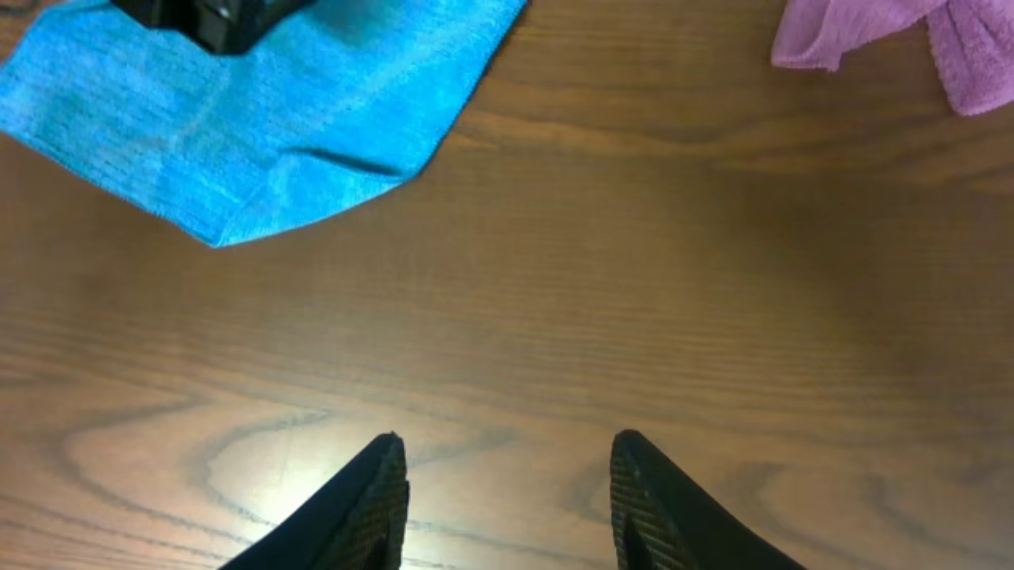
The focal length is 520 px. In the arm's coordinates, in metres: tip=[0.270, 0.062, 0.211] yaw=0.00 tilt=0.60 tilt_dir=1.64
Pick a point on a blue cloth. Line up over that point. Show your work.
Blue cloth: pixel (255, 141)
Where the gripper would land: (519, 400)
Offset right in the picture ≈ -0.175 m
Offset up in the picture ≈ 0.166 m
Picture right, in the arm's axes = (cos(yaw), sin(yaw)) = (cos(0.00), sin(0.00)) = (1.000, 0.000)
Picture up, in the arm's axes = (-sin(yaw), cos(yaw)) = (0.000, 1.000)
Move = offset right × picture right + offset up × picture up = -0.175 × (1.000, 0.000) + 0.166 × (0.000, 1.000) = (-0.175, 0.166) m
Target = tip + move = (0.270, 0.062) + (-0.175, 0.166) = (0.095, 0.228) m
Distance to move = √((-0.175)² + 0.166²) = 0.241 m
Already lined up (within 0.02 m)? 0.241 ≥ 0.02, so no
